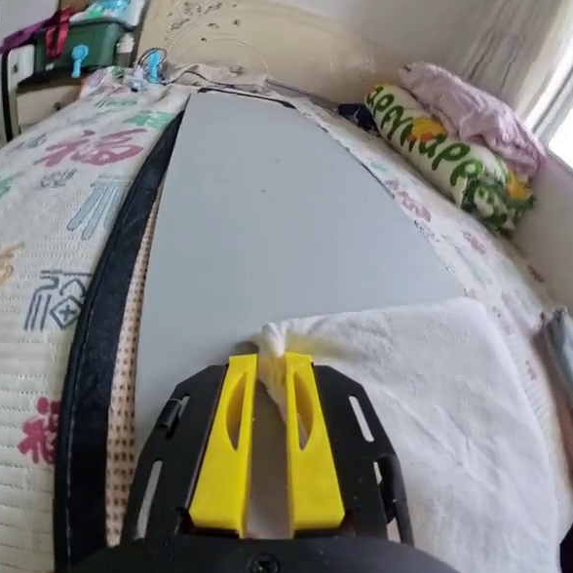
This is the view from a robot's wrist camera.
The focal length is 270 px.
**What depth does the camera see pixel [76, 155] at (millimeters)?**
400 millimeters.

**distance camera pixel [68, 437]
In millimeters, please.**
124 millimeters.

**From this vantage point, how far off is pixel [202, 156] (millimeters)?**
452 millimeters.

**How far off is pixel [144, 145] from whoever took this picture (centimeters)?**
47.4 centimeters.

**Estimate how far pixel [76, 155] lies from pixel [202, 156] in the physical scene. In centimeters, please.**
24.4 centimeters.

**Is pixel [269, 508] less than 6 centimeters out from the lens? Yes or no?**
No.

